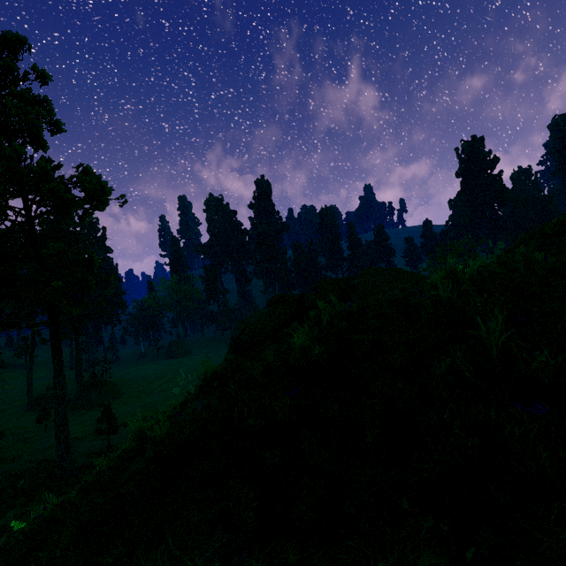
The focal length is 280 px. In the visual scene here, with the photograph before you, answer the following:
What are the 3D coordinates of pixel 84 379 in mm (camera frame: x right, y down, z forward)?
(-44418, 21665, 63312)

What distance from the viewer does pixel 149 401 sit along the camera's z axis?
132ft

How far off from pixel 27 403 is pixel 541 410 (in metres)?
64.3

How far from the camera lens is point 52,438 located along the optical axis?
31.4 m

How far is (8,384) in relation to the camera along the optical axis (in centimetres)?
6141

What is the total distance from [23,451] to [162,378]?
27994mm

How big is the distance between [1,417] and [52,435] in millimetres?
19708

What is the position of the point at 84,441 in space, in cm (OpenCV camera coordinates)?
(-1952, 1561, 2783)

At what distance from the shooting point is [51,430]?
3528 centimetres

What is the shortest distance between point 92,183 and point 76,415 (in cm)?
3864

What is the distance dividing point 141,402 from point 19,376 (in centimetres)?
4890

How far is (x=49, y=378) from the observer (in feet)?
215

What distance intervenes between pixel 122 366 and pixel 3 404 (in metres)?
30.1

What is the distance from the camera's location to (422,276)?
10.8 meters

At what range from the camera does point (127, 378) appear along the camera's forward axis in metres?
59.4

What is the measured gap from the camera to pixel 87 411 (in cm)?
4188

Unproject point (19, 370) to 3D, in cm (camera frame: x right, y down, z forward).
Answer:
(-6570, 2190, 7044)

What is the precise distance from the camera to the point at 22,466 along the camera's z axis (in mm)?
23781
